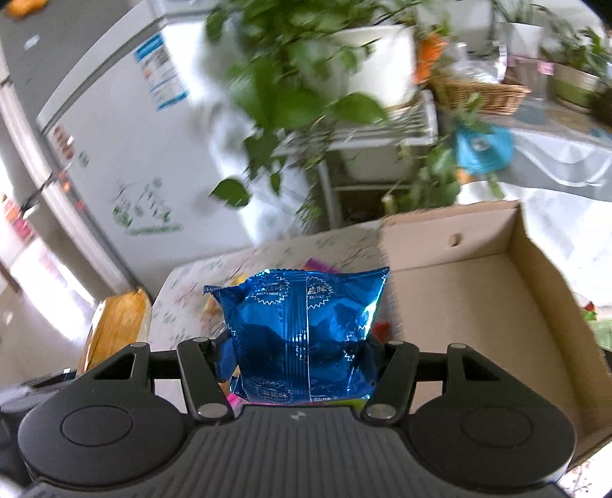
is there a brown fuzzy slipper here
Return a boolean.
false
Can you tell if the blue foil snack bag is more than 5.3 centimeters away from the camera? Return a boolean. Don't guess: give "n/a" if it isn't shown.
true
At which pixel can you see an open cardboard box, and how far away, in cm? Don't guess: give "n/a" if it isn't shown.
(x=477, y=290), 28.6 centimeters
From the camera, how far is point (x=167, y=248)?
Roughly 59.1 centimeters from the viewpoint.
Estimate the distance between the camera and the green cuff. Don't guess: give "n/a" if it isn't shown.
n/a
